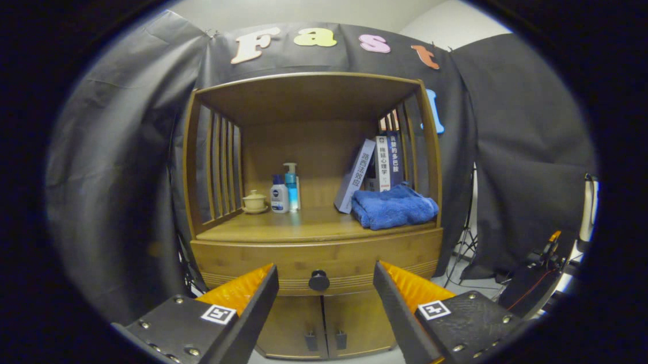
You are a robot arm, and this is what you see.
Q1. Depth to the wooden cabinet at [316, 257], please. [millimeters] Use a full sentence.
A1. Looking through the camera, the wooden cabinet at [316, 257] is about 319 mm away.

Q2. Say the depth of the small lidded cup at [254, 201]. [millimeters] Use a full sentence.
A2. The estimated depth of the small lidded cup at [254, 201] from the camera is 573 mm.

Q3. Tell me the distance from the camera to the folded blue towel at [394, 206]. [millimeters] Use a full sentence.
A3. The folded blue towel at [394, 206] sits 354 mm from the camera.

Q4. Is the surface at [200, 146] further away from the camera than the surface at [300, 271]? Write 1 for yes and 0 for no.
A4. 1

Q5. please estimate depth for the blue pump bottle at [291, 187]
[millimeters] Use a full sentence.
A5. The blue pump bottle at [291, 187] sits 613 mm from the camera.

Q6. What's the z-distance of the surface at [271, 326] from the camera, in millimeters? Use a full sentence.
A6. The range from the camera to the surface at [271, 326] is 327 mm.

Q7. depth of the surface at [318, 91]
[millimeters] Use a full sentence.
A7. The surface at [318, 91] appears at a camera distance of 437 mm.

Q8. Which one is closer up, the surface at [243, 239] or the surface at [309, 188]? Use a full sentence.
A8. When the surface at [243, 239] and the surface at [309, 188] are compared by distance to the camera, the closer is the surface at [243, 239].

